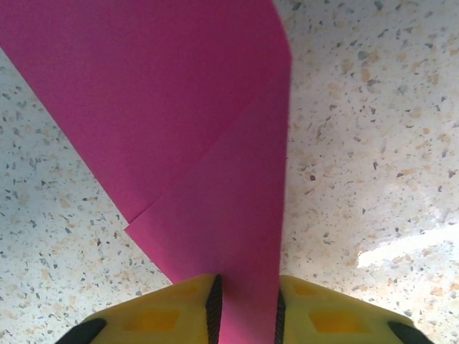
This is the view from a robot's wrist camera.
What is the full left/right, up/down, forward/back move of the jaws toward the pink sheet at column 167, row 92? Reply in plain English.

The pink sheet is 2.9 cm to the left, 5.3 cm up and 4.3 cm forward.

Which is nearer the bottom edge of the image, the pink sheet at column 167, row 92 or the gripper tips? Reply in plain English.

The gripper tips are closer to the bottom edge than the pink sheet at column 167, row 92.

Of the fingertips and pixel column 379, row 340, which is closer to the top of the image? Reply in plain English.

The fingertips are nearer the top of the image than pixel column 379, row 340.

